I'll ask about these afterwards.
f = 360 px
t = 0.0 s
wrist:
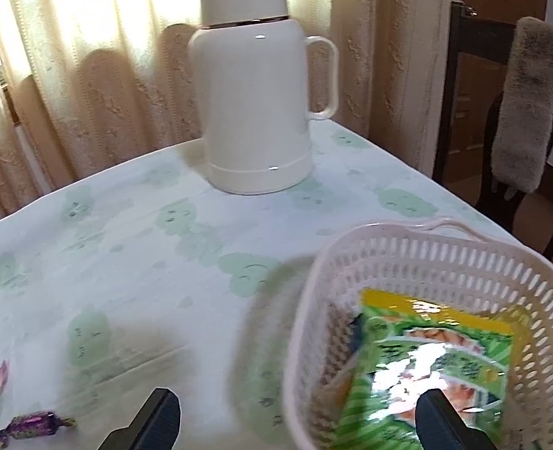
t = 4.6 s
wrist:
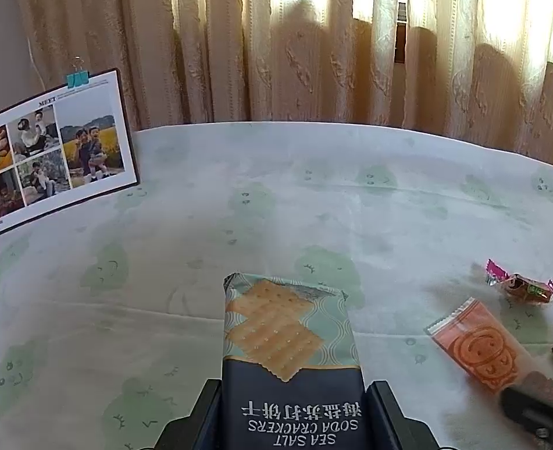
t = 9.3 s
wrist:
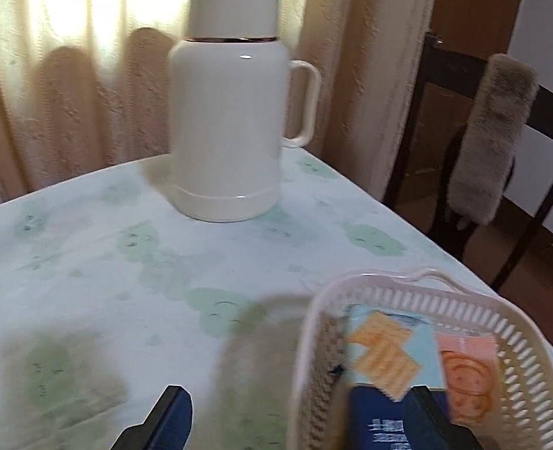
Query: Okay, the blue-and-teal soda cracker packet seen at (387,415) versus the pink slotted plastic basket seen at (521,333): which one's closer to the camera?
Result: the blue-and-teal soda cracker packet
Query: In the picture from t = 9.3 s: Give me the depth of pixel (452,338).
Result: around 18.0 cm
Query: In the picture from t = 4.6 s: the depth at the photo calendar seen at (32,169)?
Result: around 35.0 cm
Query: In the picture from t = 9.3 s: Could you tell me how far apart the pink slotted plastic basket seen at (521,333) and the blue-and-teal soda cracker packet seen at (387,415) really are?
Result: around 13.2 cm
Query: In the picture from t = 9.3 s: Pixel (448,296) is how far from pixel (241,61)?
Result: around 25.0 cm
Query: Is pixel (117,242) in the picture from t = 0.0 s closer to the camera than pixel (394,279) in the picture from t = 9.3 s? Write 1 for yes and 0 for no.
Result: 0
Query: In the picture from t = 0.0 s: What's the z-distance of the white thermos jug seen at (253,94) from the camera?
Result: around 33.3 cm
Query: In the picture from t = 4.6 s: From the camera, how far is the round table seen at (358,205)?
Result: around 33.5 cm
